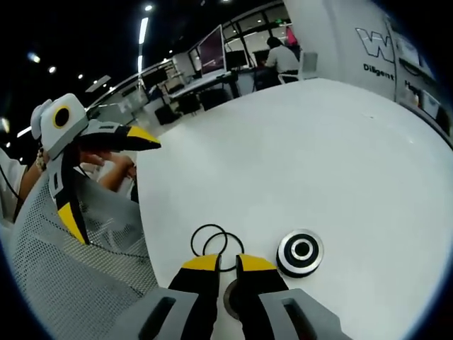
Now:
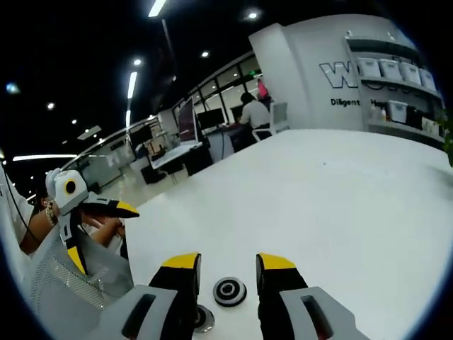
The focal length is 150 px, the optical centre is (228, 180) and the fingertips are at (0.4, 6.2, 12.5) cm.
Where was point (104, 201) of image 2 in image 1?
[110, 129]
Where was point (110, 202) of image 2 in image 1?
[119, 128]
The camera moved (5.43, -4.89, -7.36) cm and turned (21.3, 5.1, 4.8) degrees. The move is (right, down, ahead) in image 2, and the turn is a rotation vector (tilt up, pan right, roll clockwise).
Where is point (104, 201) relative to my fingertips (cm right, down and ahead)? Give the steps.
Same point in image 1: (110, 129)
Lens distortion: too large to triangulate
Depth ≈ 20.9 cm
Right of the camera ≈ -23.4 cm
Down from the camera ≈ 4.0 cm
From the fingertips = (right, down, depth) − fingertips = (-23.4, 4.0, 20.9) − (0.4, 6.2, 12.5) = (-23.8, -2.2, 8.4) cm
Between the fingers? no
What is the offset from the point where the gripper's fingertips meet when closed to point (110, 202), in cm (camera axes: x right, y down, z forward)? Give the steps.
Same point in image 1: (119, 128)
Lens distortion: too large to triangulate
Depth ≈ 21.5 cm
Right of the camera ≈ -22.1 cm
Down from the camera ≈ 4.1 cm
From the fingertips = (right, down, depth) − fingertips = (-22.1, 4.1, 21.5) − (0.4, 6.2, 12.5) = (-22.5, -2.1, 9.0) cm
Between the fingers? no
